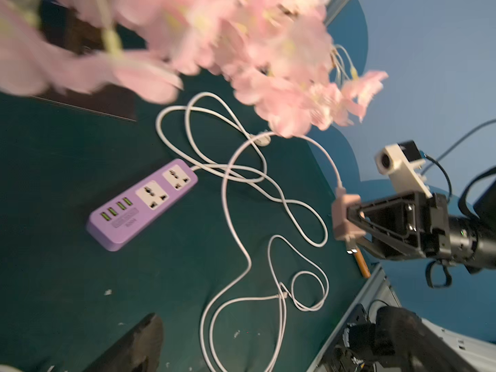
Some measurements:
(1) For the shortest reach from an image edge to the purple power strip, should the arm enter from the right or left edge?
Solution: left
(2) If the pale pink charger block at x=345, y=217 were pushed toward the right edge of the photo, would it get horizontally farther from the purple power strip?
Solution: yes
